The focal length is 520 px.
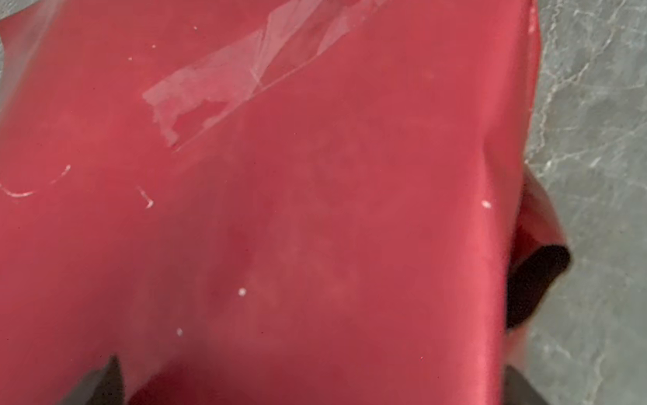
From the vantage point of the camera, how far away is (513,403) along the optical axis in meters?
0.09

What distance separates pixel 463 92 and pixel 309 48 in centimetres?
3.6

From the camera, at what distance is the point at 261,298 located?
0.10 metres

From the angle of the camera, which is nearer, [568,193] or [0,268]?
[0,268]

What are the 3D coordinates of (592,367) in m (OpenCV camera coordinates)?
(0.072, 0.040, 0.157)

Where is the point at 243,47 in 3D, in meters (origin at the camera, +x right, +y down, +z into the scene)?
(-0.019, -0.035, 0.122)

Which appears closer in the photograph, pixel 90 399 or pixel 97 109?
pixel 90 399

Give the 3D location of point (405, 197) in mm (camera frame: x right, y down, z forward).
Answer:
(15, -2, 98)

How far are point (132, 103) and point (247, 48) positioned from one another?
3.1 centimetres

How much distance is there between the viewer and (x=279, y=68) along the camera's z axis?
118 mm

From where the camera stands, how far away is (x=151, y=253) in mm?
112

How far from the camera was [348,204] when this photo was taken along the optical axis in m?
0.10

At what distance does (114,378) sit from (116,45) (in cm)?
7.8

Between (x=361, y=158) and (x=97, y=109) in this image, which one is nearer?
(x=361, y=158)

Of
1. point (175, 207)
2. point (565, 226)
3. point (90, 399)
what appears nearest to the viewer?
point (90, 399)

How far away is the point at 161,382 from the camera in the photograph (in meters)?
0.10

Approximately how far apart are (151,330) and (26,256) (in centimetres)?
3.8

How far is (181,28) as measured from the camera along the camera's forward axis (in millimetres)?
129

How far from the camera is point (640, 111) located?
0.569 ft

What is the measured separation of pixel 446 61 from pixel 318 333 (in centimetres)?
5.5

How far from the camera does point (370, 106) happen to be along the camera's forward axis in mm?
107

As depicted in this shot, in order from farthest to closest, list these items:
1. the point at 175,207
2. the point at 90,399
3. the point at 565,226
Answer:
1. the point at 565,226
2. the point at 175,207
3. the point at 90,399

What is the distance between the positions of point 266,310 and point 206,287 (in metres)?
0.01
